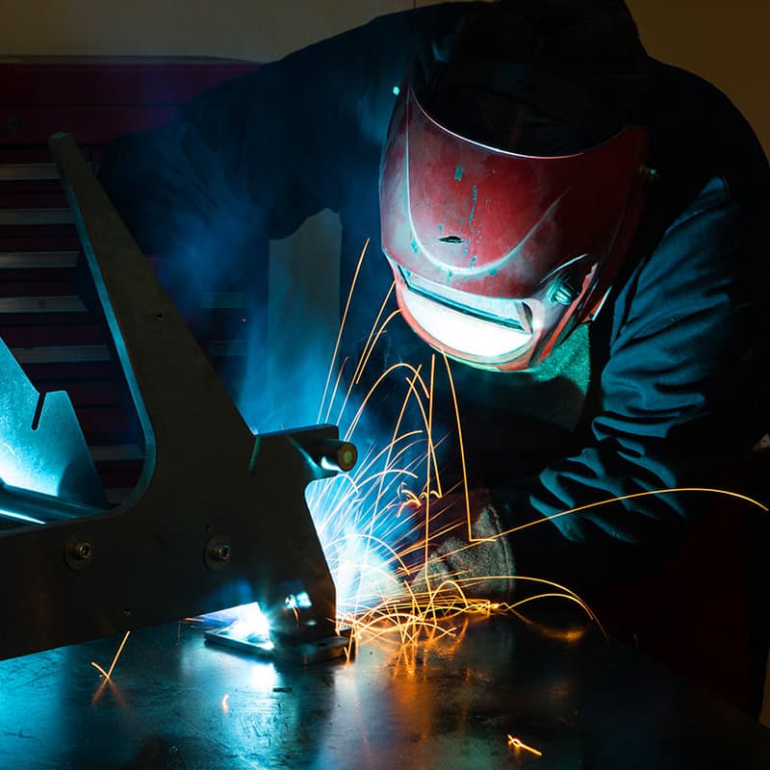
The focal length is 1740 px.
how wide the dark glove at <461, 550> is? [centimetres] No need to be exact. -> 13 centimeters, roughly.
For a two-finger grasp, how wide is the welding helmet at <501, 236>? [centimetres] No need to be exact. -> Best guess: 25 centimeters.
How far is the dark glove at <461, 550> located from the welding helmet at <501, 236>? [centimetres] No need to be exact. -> They're about 32 centimeters apart.
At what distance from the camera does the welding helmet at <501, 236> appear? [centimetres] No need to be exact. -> Depth: 175 centimeters.
